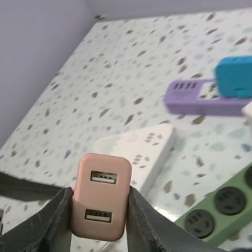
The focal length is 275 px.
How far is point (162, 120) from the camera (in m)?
0.480
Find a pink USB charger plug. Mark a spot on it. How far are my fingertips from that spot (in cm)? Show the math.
Where the fingertips would meet: pixel (98, 194), depth ≈ 14.9 cm
Pink USB charger plug: pixel (99, 207), depth ≈ 12.4 cm
Forward = object depth − fingertip depth = 12.4 − 14.9 = -2.5 cm
Right of the fingertips ≈ 0.1 cm
Down from the fingertips ≈ 0.3 cm
Straight-line distance = √(forward² + right² + down²) = √((-2.5)² + 0.1² + 0.3²) = 2.5 cm
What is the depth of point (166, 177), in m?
0.418
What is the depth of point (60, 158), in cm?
57.9
